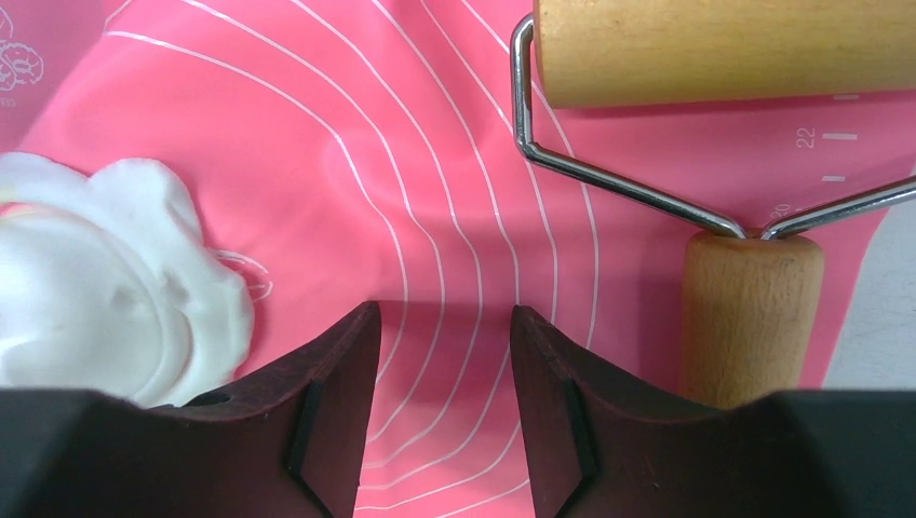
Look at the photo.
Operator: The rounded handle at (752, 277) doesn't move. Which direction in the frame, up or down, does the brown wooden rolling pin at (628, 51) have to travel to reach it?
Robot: down
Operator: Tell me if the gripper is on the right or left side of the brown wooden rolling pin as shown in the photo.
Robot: left
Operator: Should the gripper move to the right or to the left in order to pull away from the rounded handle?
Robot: left
